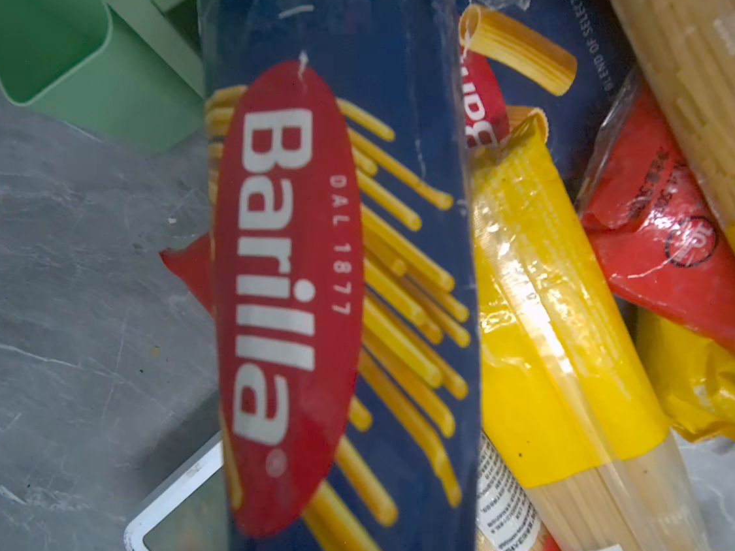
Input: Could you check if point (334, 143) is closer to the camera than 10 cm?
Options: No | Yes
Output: Yes
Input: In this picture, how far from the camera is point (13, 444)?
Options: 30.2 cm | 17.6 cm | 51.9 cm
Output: 30.2 cm
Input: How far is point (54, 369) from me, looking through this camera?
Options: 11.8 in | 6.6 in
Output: 11.8 in
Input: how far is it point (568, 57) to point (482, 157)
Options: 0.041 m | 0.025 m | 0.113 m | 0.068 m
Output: 0.068 m
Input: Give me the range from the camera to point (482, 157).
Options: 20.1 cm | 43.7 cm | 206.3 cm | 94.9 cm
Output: 20.1 cm
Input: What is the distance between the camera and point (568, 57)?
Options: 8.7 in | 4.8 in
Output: 8.7 in
